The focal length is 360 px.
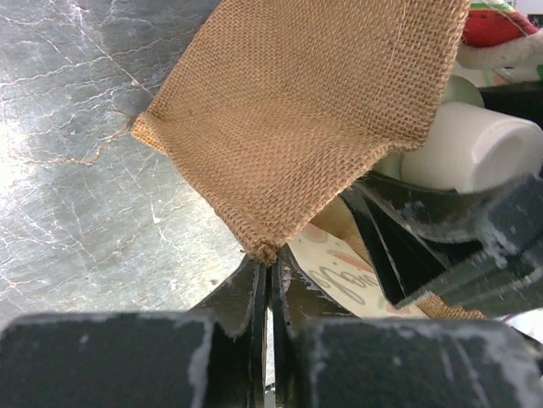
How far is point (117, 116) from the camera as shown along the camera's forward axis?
0.213 metres

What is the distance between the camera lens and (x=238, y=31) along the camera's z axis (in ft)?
0.644

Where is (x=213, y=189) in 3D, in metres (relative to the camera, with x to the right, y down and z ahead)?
(-0.023, -0.006, 0.144)

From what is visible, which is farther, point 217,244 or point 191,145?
point 217,244

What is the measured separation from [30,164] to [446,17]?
216 millimetres

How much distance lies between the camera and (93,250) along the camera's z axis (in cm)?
24.2

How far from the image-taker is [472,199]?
0.108 meters

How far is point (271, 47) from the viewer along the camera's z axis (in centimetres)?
18.3

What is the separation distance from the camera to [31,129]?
19.6 cm

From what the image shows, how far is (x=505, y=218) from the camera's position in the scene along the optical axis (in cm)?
8.7

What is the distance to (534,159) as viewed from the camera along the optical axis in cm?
14.3

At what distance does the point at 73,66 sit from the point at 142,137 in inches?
2.01

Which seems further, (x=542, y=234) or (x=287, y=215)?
(x=287, y=215)

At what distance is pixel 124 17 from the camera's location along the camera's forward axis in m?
0.193

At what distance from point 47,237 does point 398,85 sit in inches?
8.60

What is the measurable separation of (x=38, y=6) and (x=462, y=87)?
20.8 centimetres

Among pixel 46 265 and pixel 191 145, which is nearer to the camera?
pixel 191 145

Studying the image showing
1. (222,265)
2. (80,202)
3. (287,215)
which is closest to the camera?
(287,215)

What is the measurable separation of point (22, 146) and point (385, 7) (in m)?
0.196

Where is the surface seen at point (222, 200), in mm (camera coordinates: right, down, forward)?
(-19, -1, 137)

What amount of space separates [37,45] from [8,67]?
0.018 metres

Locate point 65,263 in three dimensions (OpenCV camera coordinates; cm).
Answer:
(-13.5, 3.9, 23.6)

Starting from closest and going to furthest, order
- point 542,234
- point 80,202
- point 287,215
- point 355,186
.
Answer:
point 542,234, point 287,215, point 355,186, point 80,202
